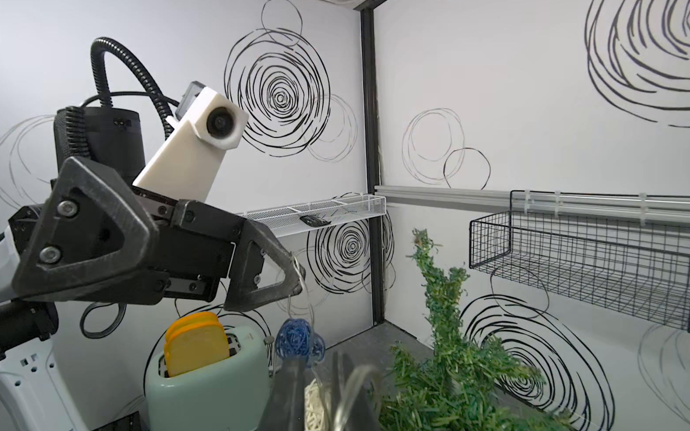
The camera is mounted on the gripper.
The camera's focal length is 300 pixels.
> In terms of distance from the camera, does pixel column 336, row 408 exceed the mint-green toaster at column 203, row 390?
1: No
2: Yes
1
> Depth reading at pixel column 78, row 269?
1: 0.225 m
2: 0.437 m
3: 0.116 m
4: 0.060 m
3
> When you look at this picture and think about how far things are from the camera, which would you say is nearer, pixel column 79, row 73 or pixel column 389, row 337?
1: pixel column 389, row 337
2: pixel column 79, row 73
2
